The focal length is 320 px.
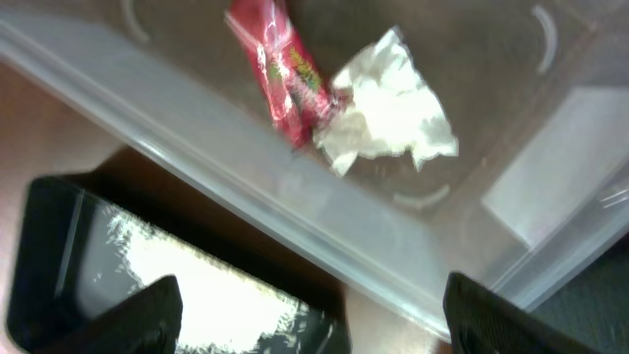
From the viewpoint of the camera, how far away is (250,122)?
0.226 metres

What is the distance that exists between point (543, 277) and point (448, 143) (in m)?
0.091

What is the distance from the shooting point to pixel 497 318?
68mm

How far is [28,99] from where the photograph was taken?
26.6 centimetres

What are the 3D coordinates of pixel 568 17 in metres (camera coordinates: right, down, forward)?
(0.148, -0.094, 0.185)

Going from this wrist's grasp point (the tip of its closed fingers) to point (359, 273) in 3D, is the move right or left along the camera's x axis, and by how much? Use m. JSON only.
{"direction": "right", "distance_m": 0.021}

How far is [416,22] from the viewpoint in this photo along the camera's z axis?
20.0cm

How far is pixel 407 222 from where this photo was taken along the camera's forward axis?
0.230m

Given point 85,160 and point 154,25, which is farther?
point 85,160

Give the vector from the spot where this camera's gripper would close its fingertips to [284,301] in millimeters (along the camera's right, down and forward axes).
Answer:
(-25, 70, 171)

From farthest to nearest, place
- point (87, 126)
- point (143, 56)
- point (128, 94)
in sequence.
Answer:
point (87, 126) > point (143, 56) > point (128, 94)

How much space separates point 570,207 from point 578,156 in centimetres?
2.8

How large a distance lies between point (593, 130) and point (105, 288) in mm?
380

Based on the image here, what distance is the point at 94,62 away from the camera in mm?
177

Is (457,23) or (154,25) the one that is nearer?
(457,23)

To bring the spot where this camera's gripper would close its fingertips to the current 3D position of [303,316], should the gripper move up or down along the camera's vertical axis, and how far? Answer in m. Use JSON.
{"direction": "down", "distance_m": 0.082}

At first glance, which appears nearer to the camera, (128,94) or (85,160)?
(128,94)

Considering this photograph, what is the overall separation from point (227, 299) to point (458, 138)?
22.6 cm

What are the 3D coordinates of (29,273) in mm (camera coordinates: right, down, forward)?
(-247, 83, 273)

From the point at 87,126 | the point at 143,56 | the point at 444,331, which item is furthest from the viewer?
the point at 87,126

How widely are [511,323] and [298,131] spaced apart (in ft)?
0.497

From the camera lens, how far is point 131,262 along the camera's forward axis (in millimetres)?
284

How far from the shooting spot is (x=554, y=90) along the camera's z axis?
0.186 m

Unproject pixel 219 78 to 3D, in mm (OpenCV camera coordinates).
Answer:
(-70, -72, 231)

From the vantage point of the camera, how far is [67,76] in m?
0.154

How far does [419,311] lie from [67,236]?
30.4 centimetres

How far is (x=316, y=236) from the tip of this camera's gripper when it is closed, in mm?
57
